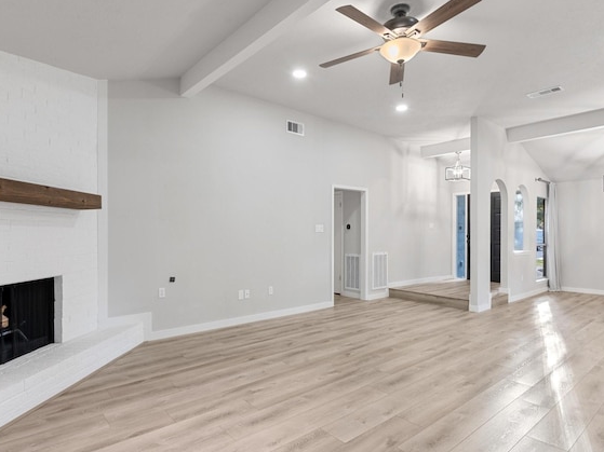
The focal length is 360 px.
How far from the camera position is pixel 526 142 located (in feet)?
23.2

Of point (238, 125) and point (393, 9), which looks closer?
point (393, 9)

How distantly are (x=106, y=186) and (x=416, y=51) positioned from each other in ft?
11.3

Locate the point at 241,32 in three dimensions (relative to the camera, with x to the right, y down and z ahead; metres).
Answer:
(-0.54, -1.74, 3.26)

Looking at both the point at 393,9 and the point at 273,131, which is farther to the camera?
the point at 273,131

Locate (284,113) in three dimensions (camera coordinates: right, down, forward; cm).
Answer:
(-26, -173, 559)

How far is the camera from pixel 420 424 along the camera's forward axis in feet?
8.09

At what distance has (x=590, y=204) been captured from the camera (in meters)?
7.83

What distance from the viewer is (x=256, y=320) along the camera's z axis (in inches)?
205

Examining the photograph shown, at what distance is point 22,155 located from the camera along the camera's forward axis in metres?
3.25

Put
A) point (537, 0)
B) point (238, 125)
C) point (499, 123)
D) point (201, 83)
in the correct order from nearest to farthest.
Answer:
1. point (537, 0)
2. point (201, 83)
3. point (238, 125)
4. point (499, 123)

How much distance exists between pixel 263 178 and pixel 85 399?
334cm

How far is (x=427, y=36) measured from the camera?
349cm

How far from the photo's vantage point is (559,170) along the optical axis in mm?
7797

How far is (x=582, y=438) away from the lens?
2269 mm

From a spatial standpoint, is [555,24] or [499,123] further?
[499,123]

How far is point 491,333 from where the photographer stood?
15.3ft

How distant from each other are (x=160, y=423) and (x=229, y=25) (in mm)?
3220

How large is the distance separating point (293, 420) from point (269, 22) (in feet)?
9.87

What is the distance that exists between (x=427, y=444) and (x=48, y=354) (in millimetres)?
3097

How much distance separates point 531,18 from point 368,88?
2032 mm

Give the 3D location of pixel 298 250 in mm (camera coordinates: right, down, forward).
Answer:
(-43, 387, 5765)

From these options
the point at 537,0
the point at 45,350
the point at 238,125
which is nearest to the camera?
the point at 537,0
